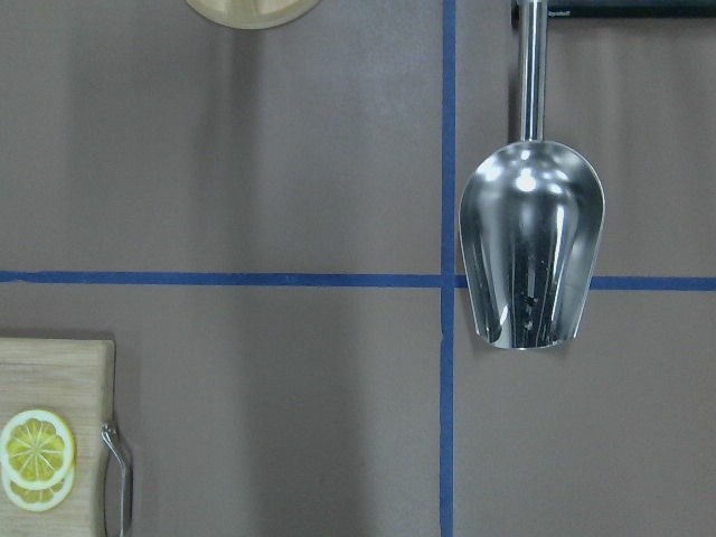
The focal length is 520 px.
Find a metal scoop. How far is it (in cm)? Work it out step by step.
Location: (533, 200)
Endpoints: (472, 174), (596, 174)
Size in the image = 596 − 472 = 124 px
True size ≈ 8.1 cm
Depth = focal length × true size / size in the image = 520 × 8.1 / 124 = 34.0 cm
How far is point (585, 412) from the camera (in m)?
0.383
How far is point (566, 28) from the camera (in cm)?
39.8
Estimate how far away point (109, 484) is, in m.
0.402
